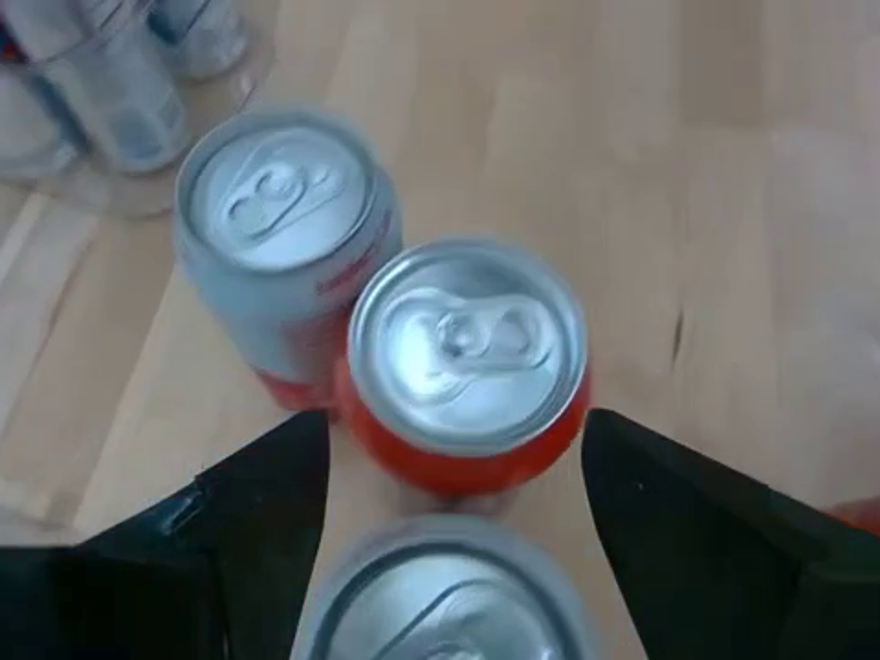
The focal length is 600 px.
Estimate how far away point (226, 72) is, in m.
0.336
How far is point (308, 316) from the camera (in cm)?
15.5
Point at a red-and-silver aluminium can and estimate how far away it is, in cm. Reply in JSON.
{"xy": [288, 209], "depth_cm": 15.3}
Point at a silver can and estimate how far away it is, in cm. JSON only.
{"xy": [446, 593], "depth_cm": 11.7}
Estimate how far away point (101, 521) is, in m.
0.242
